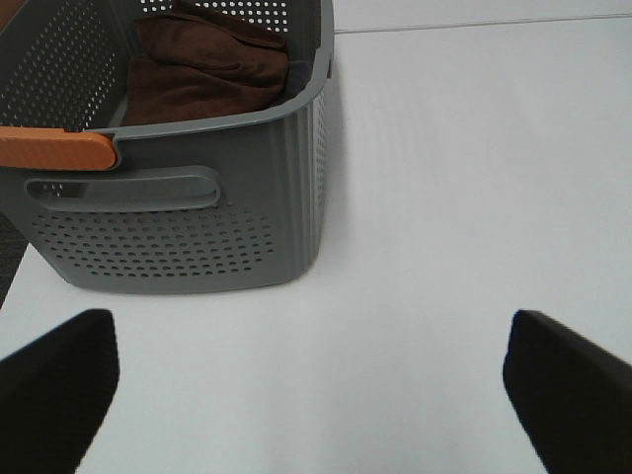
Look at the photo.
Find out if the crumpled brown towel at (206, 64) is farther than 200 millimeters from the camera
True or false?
true

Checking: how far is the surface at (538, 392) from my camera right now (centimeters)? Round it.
11 centimeters

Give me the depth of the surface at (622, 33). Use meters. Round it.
0.58 meters

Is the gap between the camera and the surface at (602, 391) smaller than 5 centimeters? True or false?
false

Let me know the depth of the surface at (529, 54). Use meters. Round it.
0.56 meters

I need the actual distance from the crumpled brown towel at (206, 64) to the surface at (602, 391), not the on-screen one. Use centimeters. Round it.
48 centimeters

